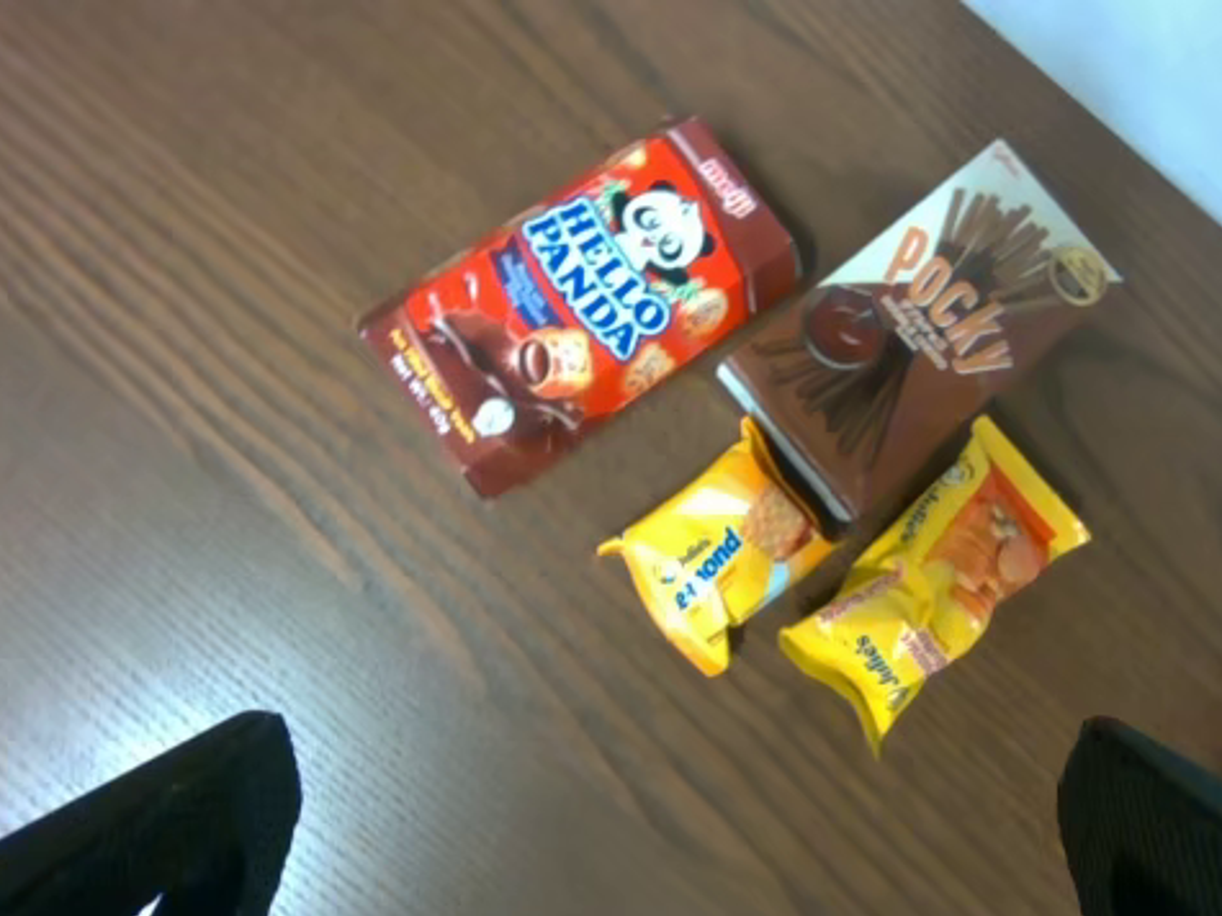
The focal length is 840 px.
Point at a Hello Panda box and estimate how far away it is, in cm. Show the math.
Pixel: (559, 317)
Endpoints: (425, 415), (746, 183)
Size in the image = sqrt((746 - 425)**2 + (415 - 183)**2) = 396 px
Physical size ~ 13.8 cm
Depth = focal length * physical size / size in the image = 840 * 13.8 / 396 = 29.3 cm
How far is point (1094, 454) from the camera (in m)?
0.35
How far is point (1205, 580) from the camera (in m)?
0.35
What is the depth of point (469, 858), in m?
0.30
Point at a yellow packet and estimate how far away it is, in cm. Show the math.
Pixel: (989, 526)
Endpoints: (829, 684), (1037, 474)
Size in the image = sqrt((1037 - 829)**2 + (684 - 474)**2) = 296 px
Physical size ~ 11.3 cm
Depth = focal length * physical size / size in the image = 840 * 11.3 / 296 = 32.1 cm
